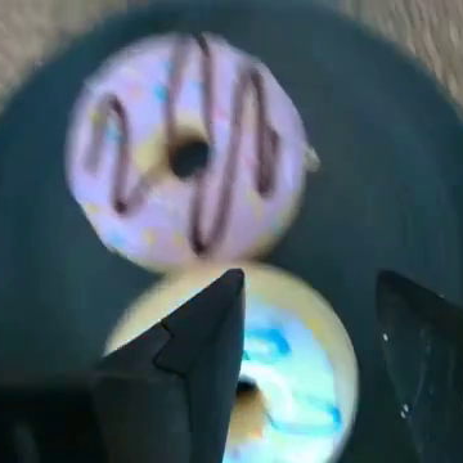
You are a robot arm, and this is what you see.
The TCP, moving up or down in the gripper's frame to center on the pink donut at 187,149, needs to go 32 millimetres up.
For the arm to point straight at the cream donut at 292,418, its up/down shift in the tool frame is 46 millimetres down.
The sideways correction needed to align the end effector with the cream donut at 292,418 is 5 millimetres left.
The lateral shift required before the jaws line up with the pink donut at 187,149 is 39 millimetres left.
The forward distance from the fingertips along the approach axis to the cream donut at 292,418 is 6 millimetres.
